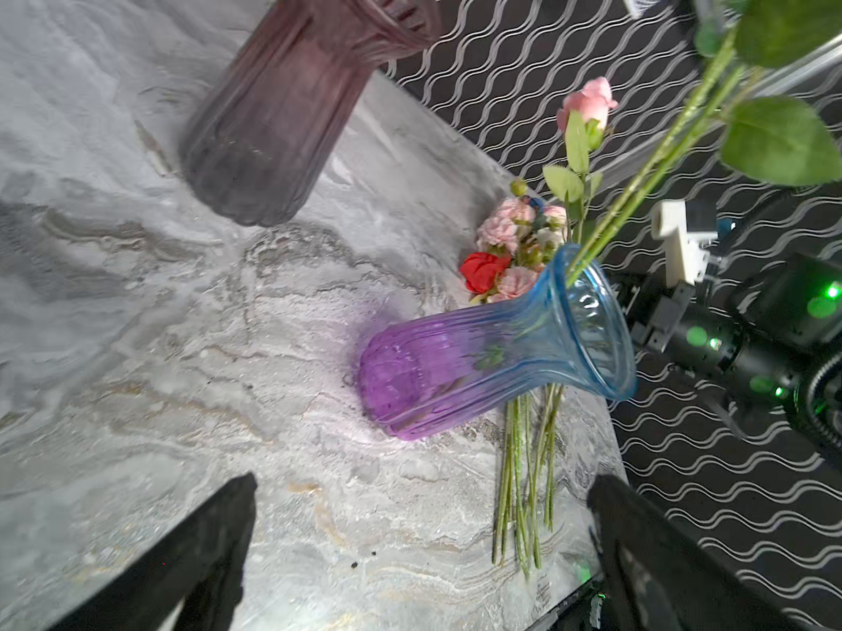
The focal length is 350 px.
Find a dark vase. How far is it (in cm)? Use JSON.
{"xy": [268, 123], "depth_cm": 24.0}
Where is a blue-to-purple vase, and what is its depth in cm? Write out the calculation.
Position in the image: (450, 364)
Opposite edges: (360, 366), (622, 317)
Size in pixels = √((622 − 360)² + (366 − 317)²) = 267 px
Actual size ≈ 22.0 cm
Distance = focal length × actual size ÷ size in pixels = 350 × 22.0 ÷ 267 = 28.8 cm
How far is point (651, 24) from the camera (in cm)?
59.8
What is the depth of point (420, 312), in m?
0.436
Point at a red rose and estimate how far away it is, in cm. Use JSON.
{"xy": [482, 266], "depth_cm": 50.8}
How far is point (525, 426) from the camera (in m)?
0.489
